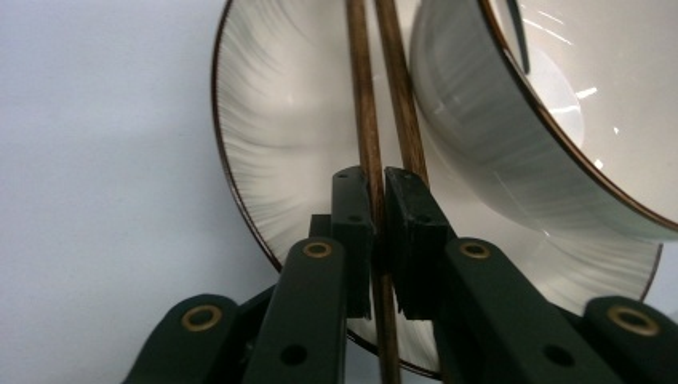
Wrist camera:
Which of these two is further from the camera: the white ribbed bowl located at (480, 120), the spot at pixel (173, 64)? Answer in a sentence.
Of the white ribbed bowl located at (480, 120) and the spot at pixel (173, 64), the one with the larger depth is the spot at pixel (173, 64).
Let me check the distance from the white ribbed bowl located at (480, 120) to the spot at pixel (136, 344). Answer in a sentence.
The real-world distance between the white ribbed bowl located at (480, 120) and the spot at pixel (136, 344) is approximately 4.5 inches.
What's the z-distance of the spot at pixel (135, 34) from the camera? Answer in a sentence.
The distance between the lens and the spot at pixel (135, 34) is 5.0 inches.
